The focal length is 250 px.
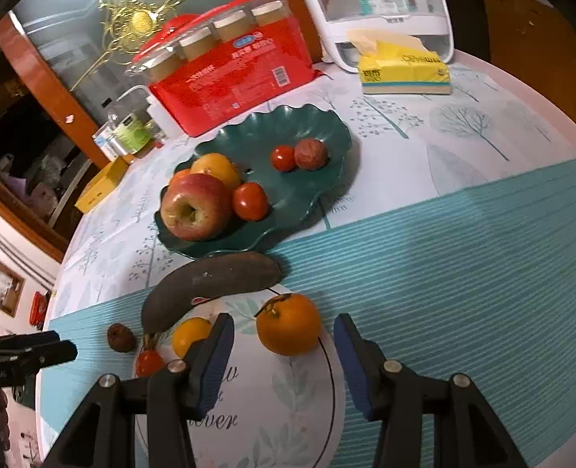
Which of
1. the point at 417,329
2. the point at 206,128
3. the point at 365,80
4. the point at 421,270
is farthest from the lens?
the point at 206,128

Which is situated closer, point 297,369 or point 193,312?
point 297,369

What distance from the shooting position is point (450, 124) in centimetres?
22.1

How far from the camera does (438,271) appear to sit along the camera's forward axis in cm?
14.3

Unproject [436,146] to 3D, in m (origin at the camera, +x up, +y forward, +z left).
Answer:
(0.093, 0.208, -0.152)

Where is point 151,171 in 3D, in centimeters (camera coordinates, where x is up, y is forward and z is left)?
(13.6, 44.1, 28.0)

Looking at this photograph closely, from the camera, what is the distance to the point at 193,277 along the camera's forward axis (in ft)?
0.590

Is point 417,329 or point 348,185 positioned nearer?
point 417,329

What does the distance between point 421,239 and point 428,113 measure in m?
0.192

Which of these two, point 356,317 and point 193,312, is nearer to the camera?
point 356,317

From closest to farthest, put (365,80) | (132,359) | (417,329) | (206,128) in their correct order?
(417,329)
(132,359)
(365,80)
(206,128)

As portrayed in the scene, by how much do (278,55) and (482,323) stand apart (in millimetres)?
459

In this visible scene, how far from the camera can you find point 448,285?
0.443ft

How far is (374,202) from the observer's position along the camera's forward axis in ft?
0.642

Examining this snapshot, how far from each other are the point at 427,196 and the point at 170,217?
21.7cm

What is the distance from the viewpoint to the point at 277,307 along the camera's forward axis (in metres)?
0.136

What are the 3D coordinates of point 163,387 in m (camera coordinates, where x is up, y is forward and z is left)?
(-0.048, 0.059, 0.040)

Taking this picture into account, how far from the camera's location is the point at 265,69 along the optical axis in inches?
14.29

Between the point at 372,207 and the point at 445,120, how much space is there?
169mm

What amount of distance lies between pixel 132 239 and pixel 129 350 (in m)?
0.180

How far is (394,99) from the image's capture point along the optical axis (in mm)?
283

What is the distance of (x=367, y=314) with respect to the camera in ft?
0.480

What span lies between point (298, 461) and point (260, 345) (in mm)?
87
